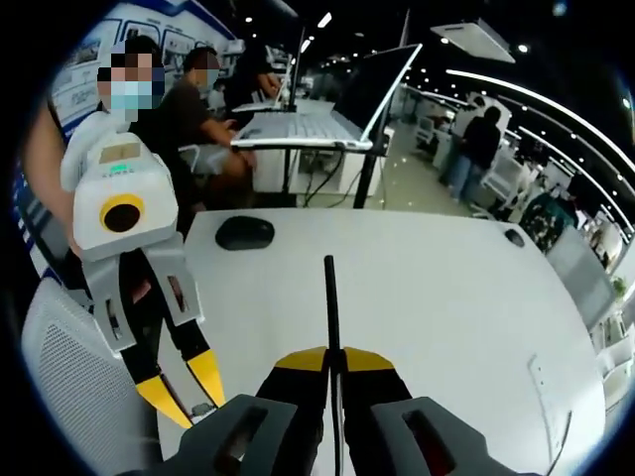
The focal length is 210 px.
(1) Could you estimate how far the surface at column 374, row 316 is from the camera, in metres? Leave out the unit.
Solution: 0.27
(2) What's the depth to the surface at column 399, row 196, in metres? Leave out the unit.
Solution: 2.36
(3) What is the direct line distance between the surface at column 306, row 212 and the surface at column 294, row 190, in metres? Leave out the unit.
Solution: 1.64
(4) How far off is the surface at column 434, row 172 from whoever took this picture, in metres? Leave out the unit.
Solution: 3.35
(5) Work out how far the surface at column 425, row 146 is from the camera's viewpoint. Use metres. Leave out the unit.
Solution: 3.67
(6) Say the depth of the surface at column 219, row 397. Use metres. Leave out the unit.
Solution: 0.10
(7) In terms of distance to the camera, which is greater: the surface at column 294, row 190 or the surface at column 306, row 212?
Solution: surface at column 294, row 190
